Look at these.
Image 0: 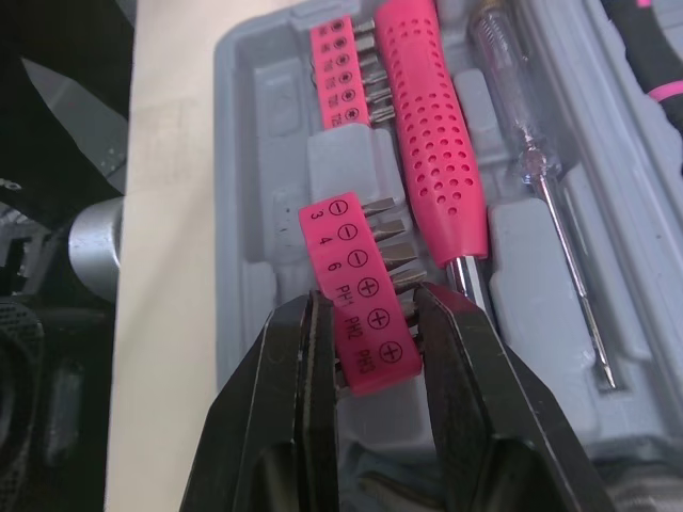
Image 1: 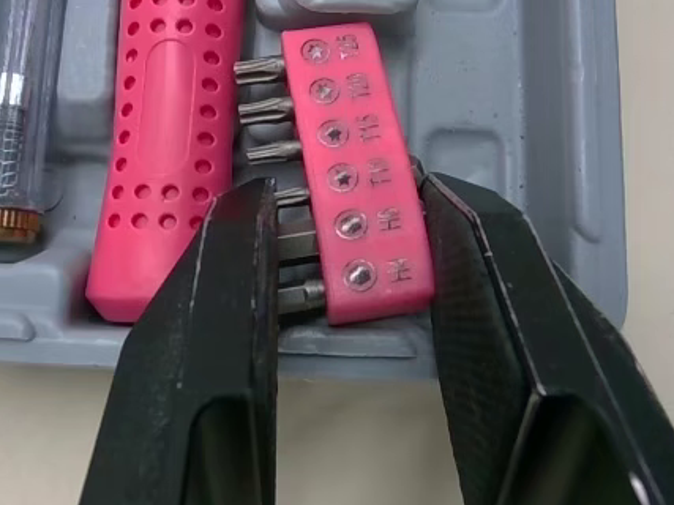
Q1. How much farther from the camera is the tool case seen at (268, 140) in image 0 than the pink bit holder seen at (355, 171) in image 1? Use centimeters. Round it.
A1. 6 centimeters.

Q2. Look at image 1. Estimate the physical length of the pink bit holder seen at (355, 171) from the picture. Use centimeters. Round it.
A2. 5 centimeters.

